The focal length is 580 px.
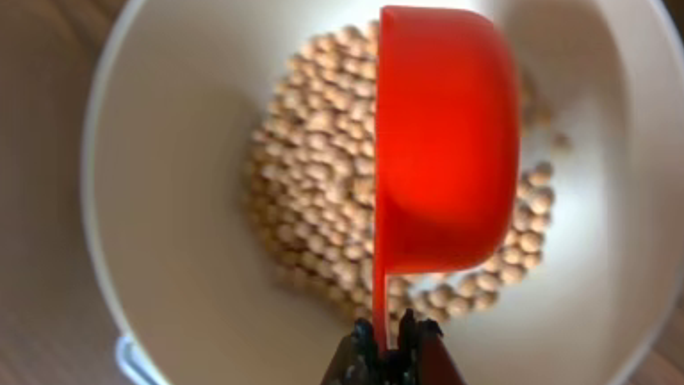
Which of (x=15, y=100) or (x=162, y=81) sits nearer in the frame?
(x=162, y=81)

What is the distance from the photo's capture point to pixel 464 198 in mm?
101

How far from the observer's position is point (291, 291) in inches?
8.51

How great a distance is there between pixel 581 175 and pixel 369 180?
0.238ft

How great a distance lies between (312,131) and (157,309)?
0.271ft

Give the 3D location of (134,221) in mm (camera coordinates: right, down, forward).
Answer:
(-65, 9, 186)

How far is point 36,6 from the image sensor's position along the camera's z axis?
318 millimetres

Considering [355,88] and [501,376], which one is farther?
[355,88]

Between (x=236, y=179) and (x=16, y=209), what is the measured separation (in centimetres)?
16.6

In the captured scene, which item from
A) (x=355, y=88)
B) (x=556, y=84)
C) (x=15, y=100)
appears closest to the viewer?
(x=556, y=84)

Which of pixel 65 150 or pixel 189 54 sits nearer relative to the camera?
pixel 189 54

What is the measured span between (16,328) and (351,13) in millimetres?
246

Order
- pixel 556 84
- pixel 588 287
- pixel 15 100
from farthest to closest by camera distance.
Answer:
pixel 15 100
pixel 556 84
pixel 588 287

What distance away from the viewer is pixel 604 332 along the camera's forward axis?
14.3 centimetres

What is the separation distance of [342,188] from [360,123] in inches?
0.96

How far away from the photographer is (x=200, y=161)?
0.209 meters

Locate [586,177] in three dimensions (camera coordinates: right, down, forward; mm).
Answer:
(78, -5, 181)

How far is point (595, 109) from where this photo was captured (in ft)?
0.550

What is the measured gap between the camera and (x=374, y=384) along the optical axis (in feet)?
0.264

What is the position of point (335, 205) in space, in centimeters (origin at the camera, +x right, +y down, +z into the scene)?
(-0.2, 0.5, 21.3)

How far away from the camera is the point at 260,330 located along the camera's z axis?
199 millimetres

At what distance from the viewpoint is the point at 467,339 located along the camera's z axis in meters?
0.194

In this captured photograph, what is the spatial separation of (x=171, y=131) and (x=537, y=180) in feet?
0.409
